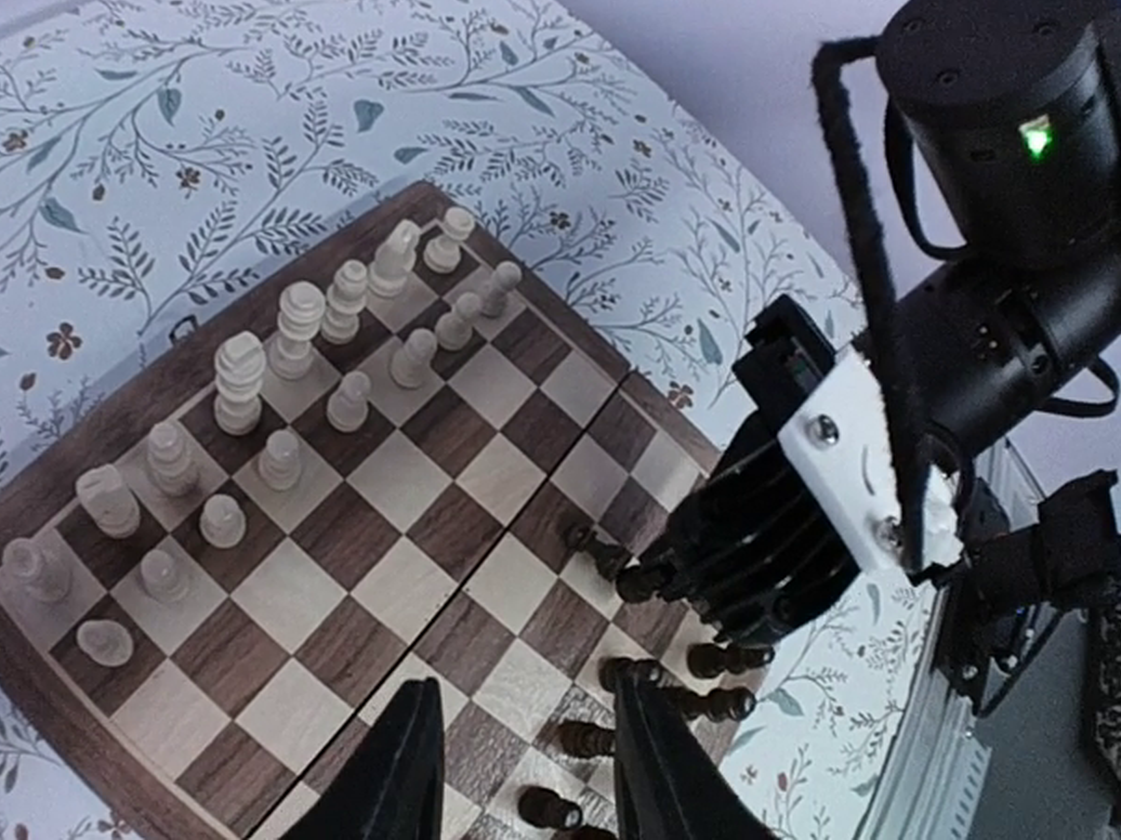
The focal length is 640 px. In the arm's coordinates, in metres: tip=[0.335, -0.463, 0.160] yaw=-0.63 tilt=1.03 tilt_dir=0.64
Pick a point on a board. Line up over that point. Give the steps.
Board: at (415, 560)
Spot straight below the gripper: (356, 701)
Error right in the image: about 0.013 m
Error up in the image: about 0.053 m
Image right, in the arm's axes = (cos(yaw), sin(yaw)) = (cos(-0.63), sin(-0.63)) = (0.808, -0.589)
Image up, in the arm's axes = (-sin(yaw), cos(yaw)) = (0.589, 0.808)
Move = error right * image right + error up * image up = 0.013 * (0.808, -0.589) + 0.053 * (0.589, 0.808) = (0.042, 0.035) m
Goal = tip + move = (0.335, -0.463) + (0.042, 0.035) = (0.377, -0.428) m
Distance to move = sqrt(0.042^2 + 0.035^2) = 0.055 m
Already lined up (within 0.02 m)? 0.055 >= 0.02, so no
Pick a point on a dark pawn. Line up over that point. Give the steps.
Dark pawn: at (540, 807)
Spot straight below the gripper: (356, 701)
Error right in the image: about 0.058 m
Error up in the image: about -0.037 m
Image right, in the arm's axes = (cos(yaw), sin(yaw)) = (cos(-0.63), sin(-0.63)) = (0.808, -0.589)
Image up, in the arm's axes = (-sin(yaw), cos(yaw)) = (0.589, 0.808)
Move = error right * image right + error up * image up = 0.058 * (0.808, -0.589) + (-0.037) * (0.589, 0.808) = (0.025, -0.064) m
Goal = tip + move = (0.335, -0.463) + (0.025, -0.064) = (0.360, -0.527) m
Distance to move = sqrt(0.025^2 + (-0.064)^2) = 0.069 m
Already lined up (within 0.02 m)? 0.069 >= 0.02, so no
